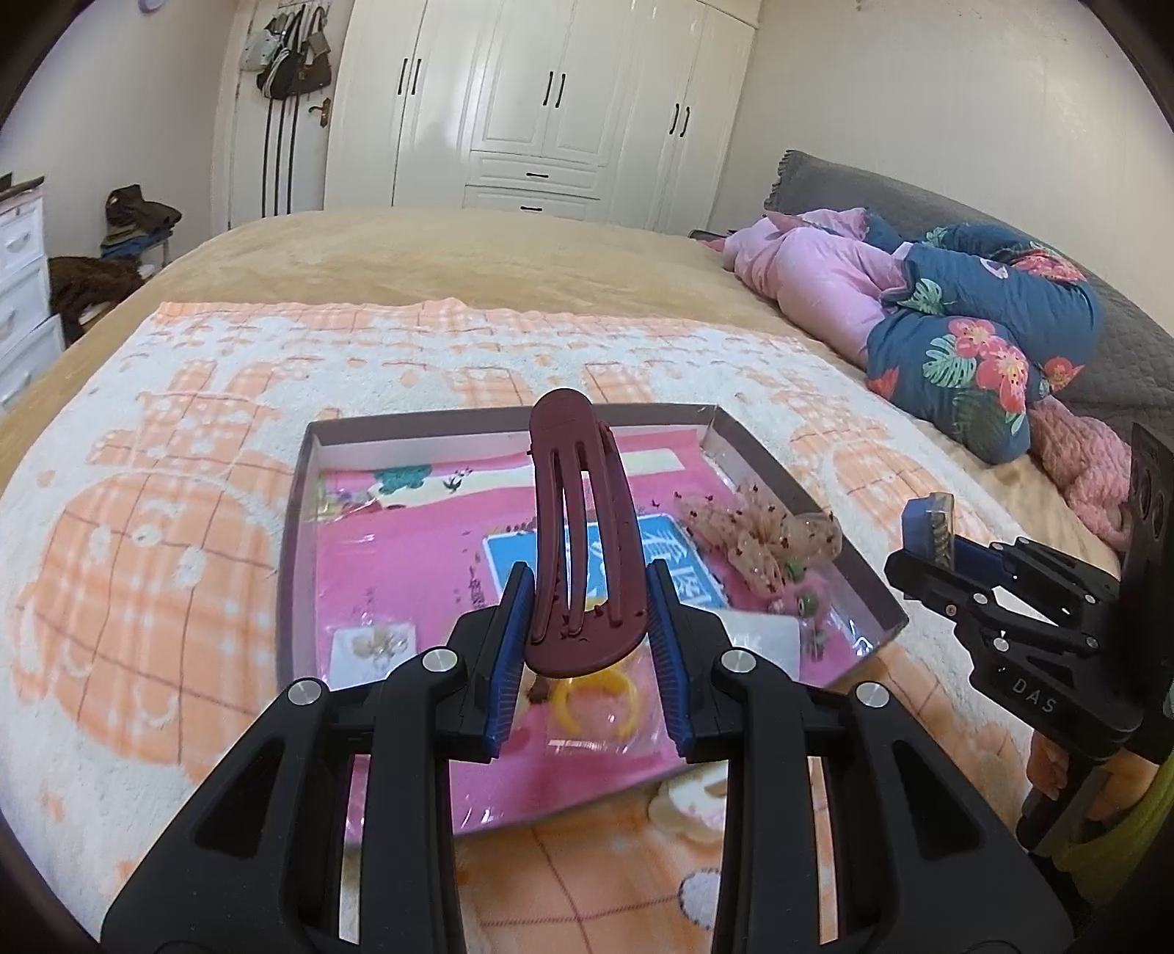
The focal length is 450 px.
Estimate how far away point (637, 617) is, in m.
0.107
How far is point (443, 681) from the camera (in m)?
0.071
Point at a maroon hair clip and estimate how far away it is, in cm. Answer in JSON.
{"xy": [572, 641], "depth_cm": 10.5}
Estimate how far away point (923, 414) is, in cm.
58.8
